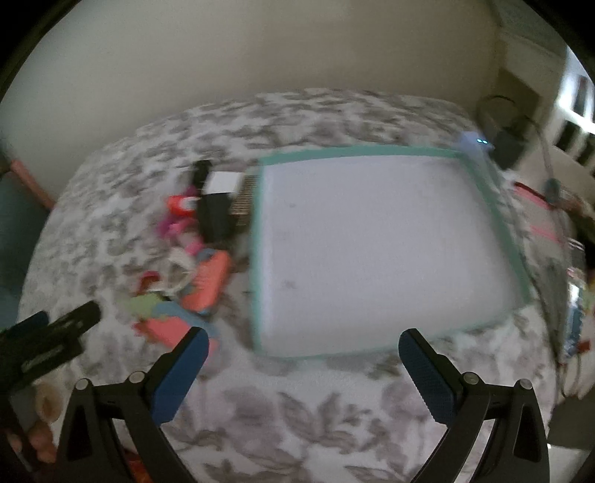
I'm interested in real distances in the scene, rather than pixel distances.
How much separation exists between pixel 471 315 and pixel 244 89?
1.998 feet

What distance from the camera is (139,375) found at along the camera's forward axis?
0.197 feet

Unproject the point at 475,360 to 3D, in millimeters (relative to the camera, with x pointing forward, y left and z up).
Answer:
(160, -170, -96)

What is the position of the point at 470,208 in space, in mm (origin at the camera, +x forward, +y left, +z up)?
(229, -216, 68)

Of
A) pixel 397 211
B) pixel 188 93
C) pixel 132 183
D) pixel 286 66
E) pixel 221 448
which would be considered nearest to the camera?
pixel 221 448

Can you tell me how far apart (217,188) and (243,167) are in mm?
70

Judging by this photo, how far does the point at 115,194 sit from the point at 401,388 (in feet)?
1.749

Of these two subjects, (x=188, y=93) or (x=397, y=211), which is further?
(x=188, y=93)

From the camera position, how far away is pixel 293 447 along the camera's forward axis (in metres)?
0.149

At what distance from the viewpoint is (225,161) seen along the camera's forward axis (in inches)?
12.05

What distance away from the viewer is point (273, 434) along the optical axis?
156mm

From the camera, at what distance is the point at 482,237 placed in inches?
8.29

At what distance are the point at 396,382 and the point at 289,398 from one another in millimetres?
93

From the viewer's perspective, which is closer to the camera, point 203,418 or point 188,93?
point 203,418

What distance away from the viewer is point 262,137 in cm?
31.7

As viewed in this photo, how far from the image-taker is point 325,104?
0.355 meters

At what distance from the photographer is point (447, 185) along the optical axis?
0.246m

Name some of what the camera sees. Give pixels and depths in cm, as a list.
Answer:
- tray (256,260): 20.2 cm
